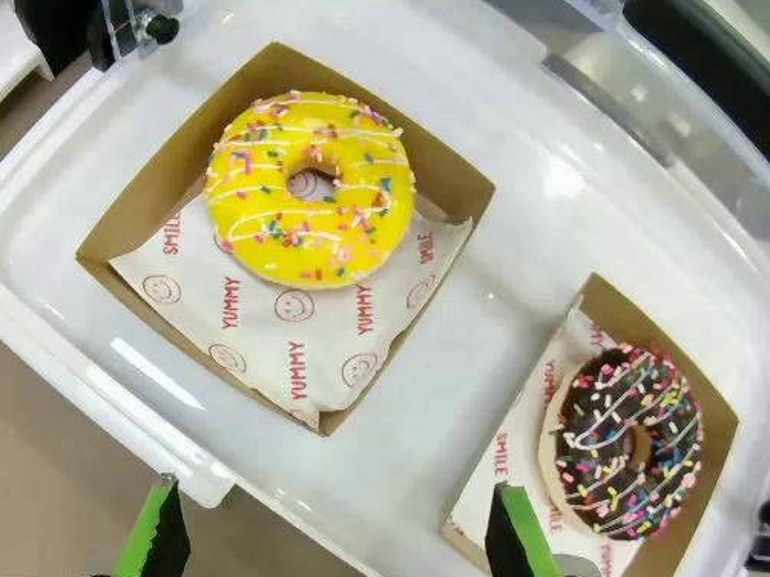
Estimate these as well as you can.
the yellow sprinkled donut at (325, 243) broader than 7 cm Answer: Yes.
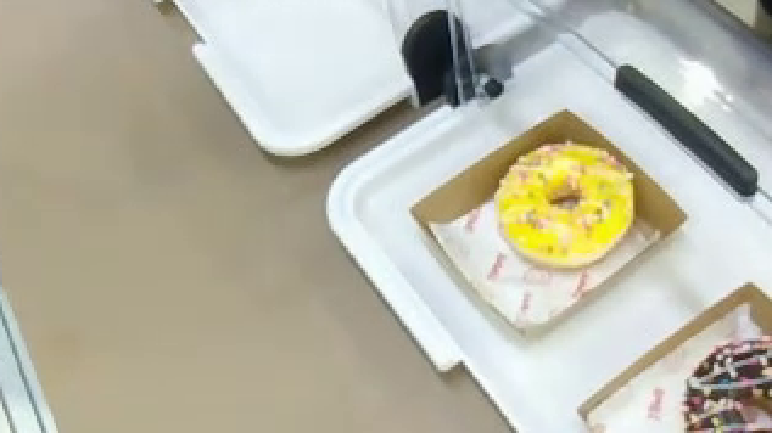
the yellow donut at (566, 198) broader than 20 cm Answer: No.
